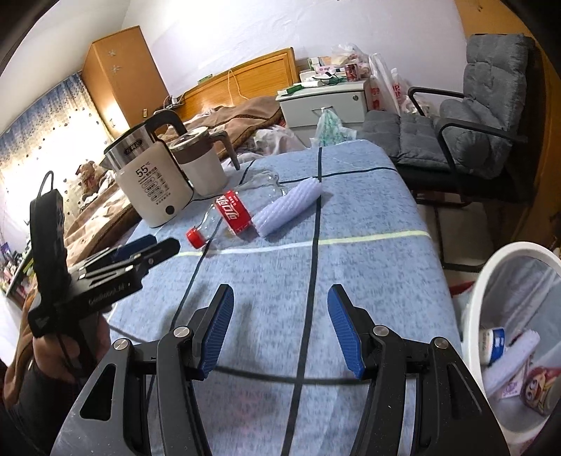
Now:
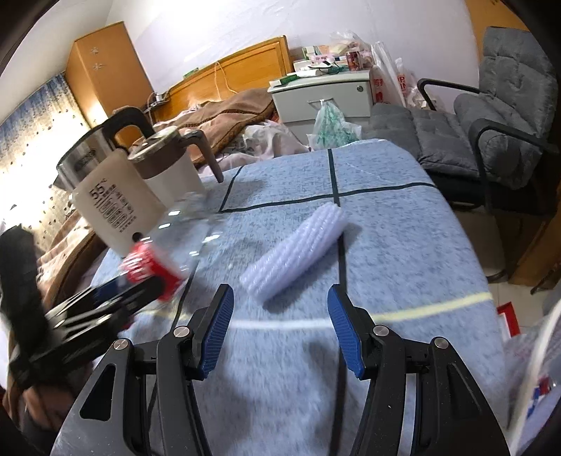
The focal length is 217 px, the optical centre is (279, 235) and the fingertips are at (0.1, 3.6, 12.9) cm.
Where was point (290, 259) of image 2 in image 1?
[283, 207]
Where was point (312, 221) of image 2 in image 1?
[299, 187]
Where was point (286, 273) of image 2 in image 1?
[281, 215]
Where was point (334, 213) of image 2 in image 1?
[314, 183]
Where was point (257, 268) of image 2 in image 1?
[262, 212]
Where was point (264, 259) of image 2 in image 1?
[267, 207]
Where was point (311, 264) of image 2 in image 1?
[297, 213]
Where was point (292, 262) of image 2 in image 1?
[284, 209]
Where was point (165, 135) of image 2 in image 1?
[198, 133]
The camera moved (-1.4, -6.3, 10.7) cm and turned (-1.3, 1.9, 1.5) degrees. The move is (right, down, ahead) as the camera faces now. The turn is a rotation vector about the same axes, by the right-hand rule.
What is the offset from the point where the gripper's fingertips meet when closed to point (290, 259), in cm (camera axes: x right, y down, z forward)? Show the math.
Same point in image 1: (283, 207)
Lens distortion: small
Without the rotation = (283, 207) rotated by (1.3, -1.9, -1.5) degrees = (275, 202)
Disparity in y = 202 - 259 = -57 px
Pixels from centre = 202 - 235 = -33 px
Depth = (focal length * move down - pixels from centre * move ahead) / disparity = (217 * (-6.3) - (-33) * 10.7) / (-57) = (-1367.1 - (-353.1)) / (-57) = -1014 / (-57) = 17.8 cm
Right of the camera = (x - centre x) * depth / focal length = (290 - 279) * 17.8 / 217 = 0.9 cm
Down from the camera = (y - centre y) * depth / focal length = (259 - 235) * 17.8 / 217 = 2.0 cm
Offset = (right, down, depth) - fingertips = (0.9, 2.0, 17.8) - (0.1, 3.6, 12.9) = (0.8, -1.6, 4.9) cm
Would the fingertips close on that exact spot? no
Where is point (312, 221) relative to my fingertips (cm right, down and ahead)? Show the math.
Same point in image 1: (299, 187)
Lens distortion: too large to triangulate
Depth ≈ 18.9 cm
Right of the camera = (x - centre x) * depth / focal length = (312 - 279) * 18.9 / 217 = 2.9 cm
Down from the camera = (y - centre y) * depth / focal length = (221 - 235) * 18.9 / 217 = -1.2 cm
Offset = (right, down, depth) - fingertips = (2.9, -1.2, 18.9) - (0.1, 3.6, 12.9) = (2.8, -4.8, 6.0) cm
Would the fingertips close on that exact spot? no
